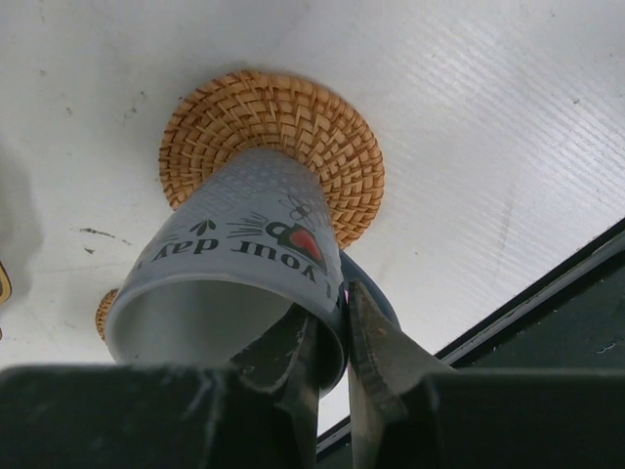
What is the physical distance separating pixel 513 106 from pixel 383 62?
0.205 ft

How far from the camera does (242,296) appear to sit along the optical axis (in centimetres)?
16.8

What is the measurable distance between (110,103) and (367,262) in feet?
0.505

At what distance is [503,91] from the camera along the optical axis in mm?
179

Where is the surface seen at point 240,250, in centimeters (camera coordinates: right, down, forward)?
(-1.9, 0.4, 11.5)

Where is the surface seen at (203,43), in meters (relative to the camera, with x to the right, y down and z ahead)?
(-0.044, -0.078, 0.175)

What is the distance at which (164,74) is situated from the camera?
0.184 metres

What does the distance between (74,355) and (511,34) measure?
0.345 metres

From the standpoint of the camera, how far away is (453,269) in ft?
0.815

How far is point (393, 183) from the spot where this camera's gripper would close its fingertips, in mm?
85

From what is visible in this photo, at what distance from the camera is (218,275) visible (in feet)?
0.352

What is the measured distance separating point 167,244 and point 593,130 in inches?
7.54

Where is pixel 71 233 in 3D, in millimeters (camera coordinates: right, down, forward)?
(-135, -1, 244)

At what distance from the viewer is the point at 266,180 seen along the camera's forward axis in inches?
6.16

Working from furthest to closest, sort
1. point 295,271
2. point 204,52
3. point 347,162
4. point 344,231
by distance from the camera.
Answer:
point 344,231 > point 347,162 > point 204,52 > point 295,271

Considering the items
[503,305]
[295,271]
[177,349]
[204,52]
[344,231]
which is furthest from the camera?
[503,305]

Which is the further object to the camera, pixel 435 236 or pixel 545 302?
pixel 545 302

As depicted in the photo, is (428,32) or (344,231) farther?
(344,231)

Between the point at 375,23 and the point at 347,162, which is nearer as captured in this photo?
the point at 375,23

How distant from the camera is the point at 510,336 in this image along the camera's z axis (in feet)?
0.955

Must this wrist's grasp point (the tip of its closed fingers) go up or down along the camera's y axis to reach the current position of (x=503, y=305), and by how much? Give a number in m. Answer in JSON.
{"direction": "down", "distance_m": 0.027}

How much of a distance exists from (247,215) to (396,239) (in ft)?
0.412

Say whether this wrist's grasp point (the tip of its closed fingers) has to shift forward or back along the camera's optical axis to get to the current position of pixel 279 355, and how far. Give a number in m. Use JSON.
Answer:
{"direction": "back", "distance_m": 0.066}

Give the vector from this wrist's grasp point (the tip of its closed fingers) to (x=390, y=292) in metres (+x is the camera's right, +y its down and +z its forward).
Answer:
(0.041, 0.018, 0.115)

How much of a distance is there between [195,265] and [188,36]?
110 millimetres

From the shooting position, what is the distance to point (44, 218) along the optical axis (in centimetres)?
23.8

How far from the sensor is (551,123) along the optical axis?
7.37 inches
